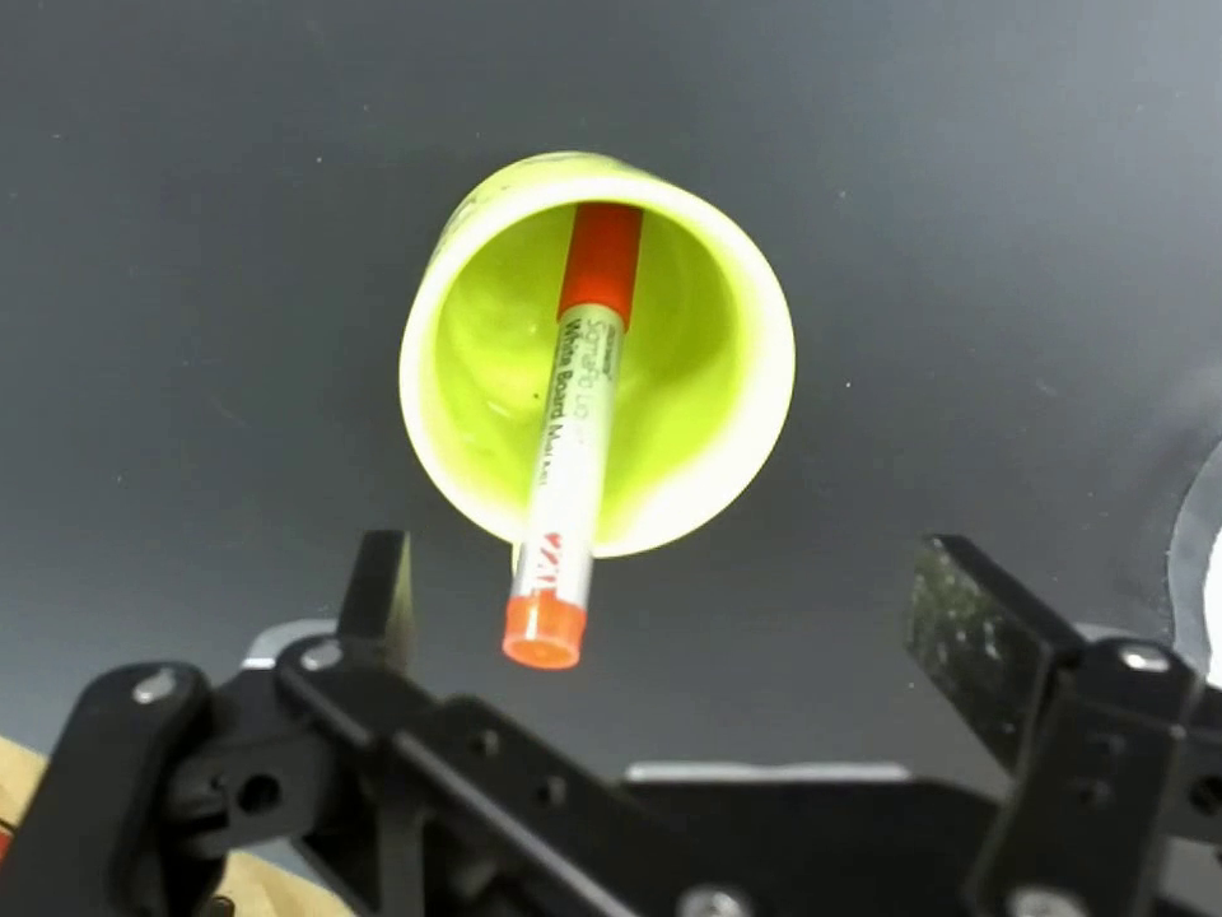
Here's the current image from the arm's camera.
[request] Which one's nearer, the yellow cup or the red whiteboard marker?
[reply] red whiteboard marker
